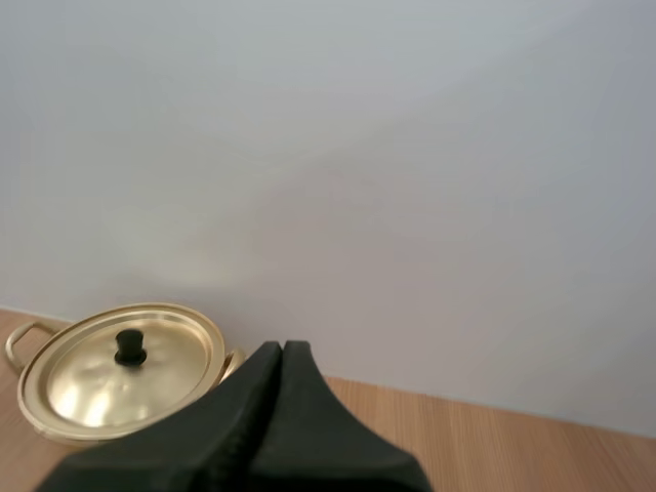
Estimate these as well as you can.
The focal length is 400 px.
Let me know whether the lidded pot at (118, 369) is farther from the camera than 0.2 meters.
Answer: Yes.
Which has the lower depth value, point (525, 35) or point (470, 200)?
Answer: point (525, 35)
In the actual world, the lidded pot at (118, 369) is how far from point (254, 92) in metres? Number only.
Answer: 0.273
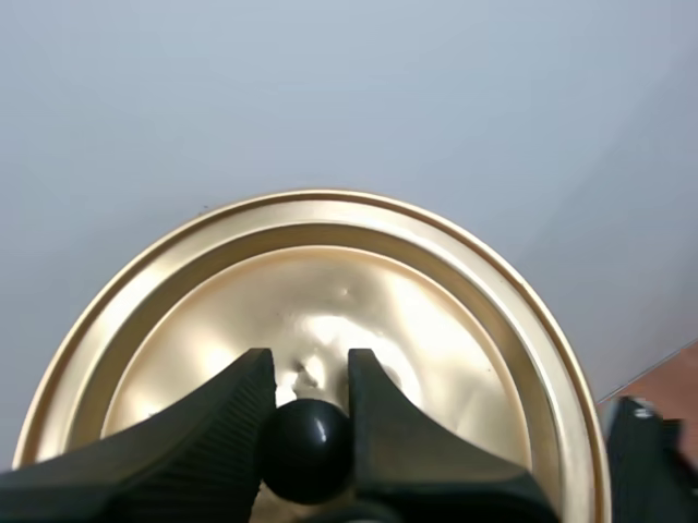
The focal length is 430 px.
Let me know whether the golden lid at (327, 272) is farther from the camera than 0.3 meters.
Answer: No.
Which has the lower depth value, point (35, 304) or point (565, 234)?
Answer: point (35, 304)
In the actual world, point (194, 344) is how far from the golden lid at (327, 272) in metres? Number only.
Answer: 0.051
